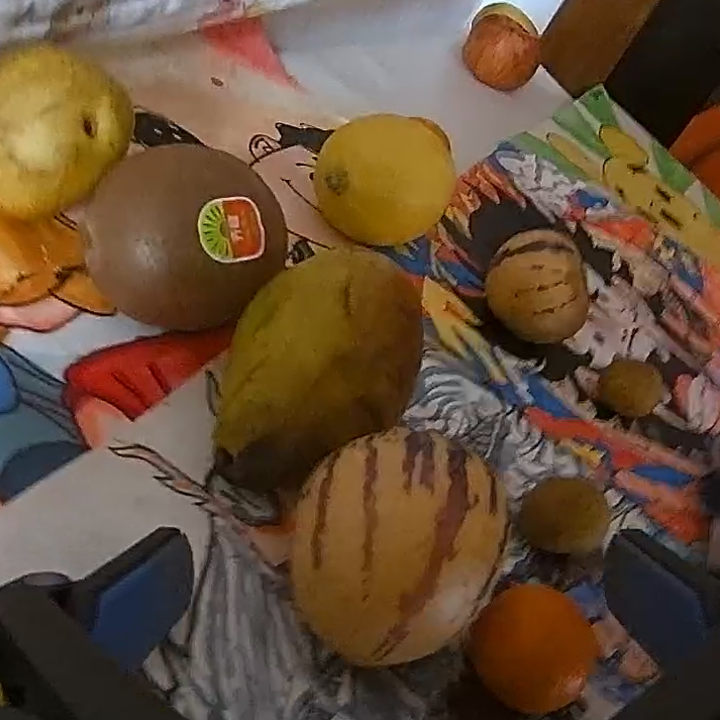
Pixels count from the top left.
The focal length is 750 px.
**Question:** How much distance separates the camera from the lemon near <384, 178>?
**Answer:** 276 millimeters

**Question:** gripper aperture needed for the big striped melon near <399, 546>?
**Answer:** 46 millimeters

**Question:** Is the apple near <502, 46> nearer the camera than the mango near <328, 349>, or is it the reverse?
**Answer:** the mango

**Question:** Depth of the small striped melon near <537, 286> from the viewer?
**Answer:** 287 millimeters

**Question:** Measure the pear near <40, 132> to the apple near <502, 46>, straight line.
**Answer:** 447 millimeters

